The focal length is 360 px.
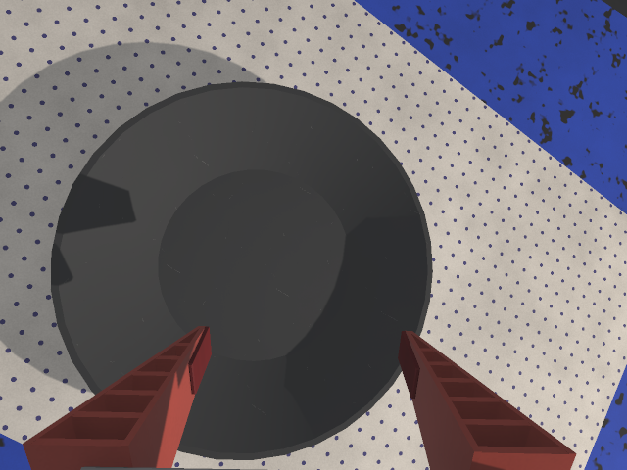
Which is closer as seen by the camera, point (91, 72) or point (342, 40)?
point (91, 72)

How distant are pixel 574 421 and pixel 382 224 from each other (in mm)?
184

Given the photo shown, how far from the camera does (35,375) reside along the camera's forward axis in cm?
17.3

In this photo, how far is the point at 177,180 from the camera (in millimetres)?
186

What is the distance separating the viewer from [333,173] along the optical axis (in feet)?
0.666

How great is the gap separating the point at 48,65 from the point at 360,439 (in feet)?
0.845

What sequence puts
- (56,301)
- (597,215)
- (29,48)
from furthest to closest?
(597,215) > (29,48) > (56,301)

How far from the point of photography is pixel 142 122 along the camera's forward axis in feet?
0.556

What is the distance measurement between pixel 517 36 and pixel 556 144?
0.259ft

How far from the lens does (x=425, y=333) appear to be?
21.8 cm

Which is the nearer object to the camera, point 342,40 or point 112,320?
point 112,320

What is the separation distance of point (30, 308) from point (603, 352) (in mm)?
341

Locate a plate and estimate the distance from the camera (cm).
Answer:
(247,261), 19.5 cm

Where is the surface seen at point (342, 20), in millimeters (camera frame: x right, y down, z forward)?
(18, -131, 222)

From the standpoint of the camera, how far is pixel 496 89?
0.244 meters

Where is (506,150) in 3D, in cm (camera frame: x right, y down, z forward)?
(12.7, -5.6, 24.1)

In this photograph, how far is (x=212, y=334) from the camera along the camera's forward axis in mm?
188

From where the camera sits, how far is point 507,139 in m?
0.242
